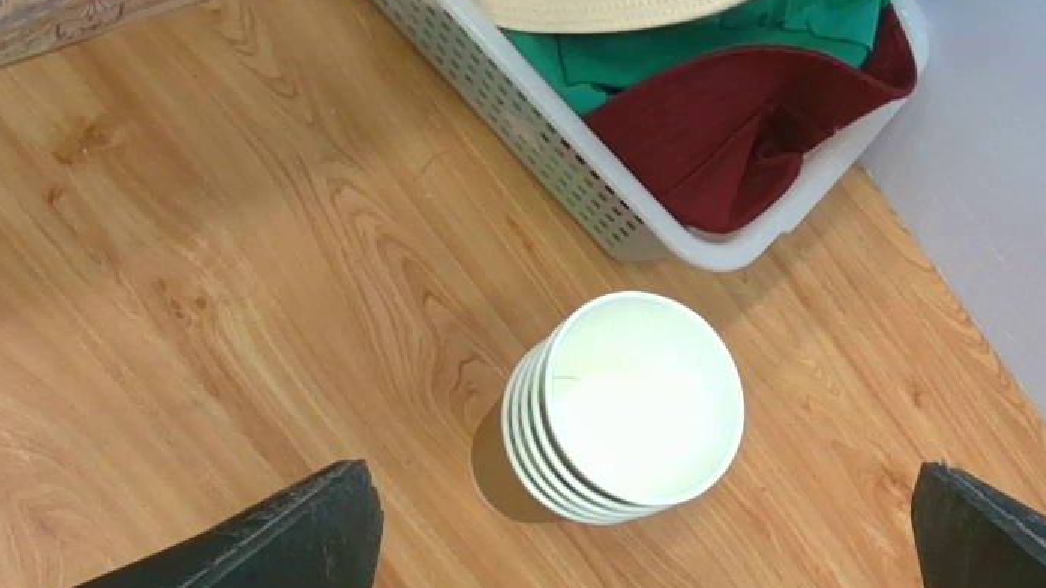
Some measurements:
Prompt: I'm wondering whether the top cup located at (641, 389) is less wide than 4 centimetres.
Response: No.

